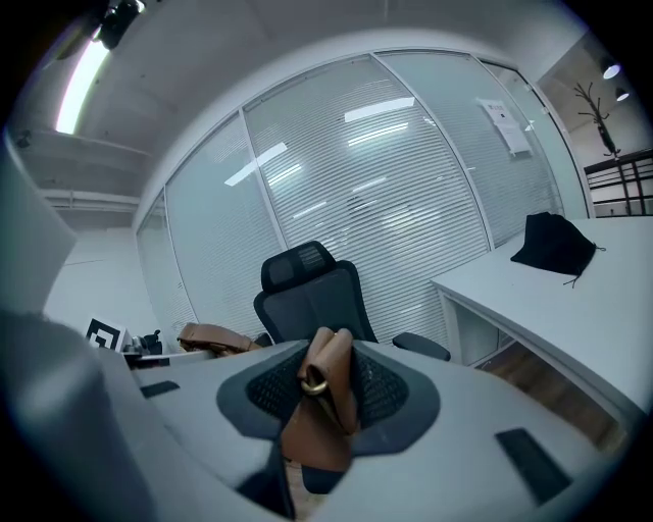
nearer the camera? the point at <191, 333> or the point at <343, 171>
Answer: the point at <191, 333>
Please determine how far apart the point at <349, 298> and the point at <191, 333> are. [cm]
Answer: 63.2 centimeters
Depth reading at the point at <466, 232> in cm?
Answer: 65.4 centimeters
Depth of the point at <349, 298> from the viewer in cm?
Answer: 72.0 centimeters
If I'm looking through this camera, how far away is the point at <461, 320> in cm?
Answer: 69.6 centimeters
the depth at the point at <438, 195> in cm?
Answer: 66.6 centimeters
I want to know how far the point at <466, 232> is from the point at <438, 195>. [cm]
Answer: 25.6 centimeters
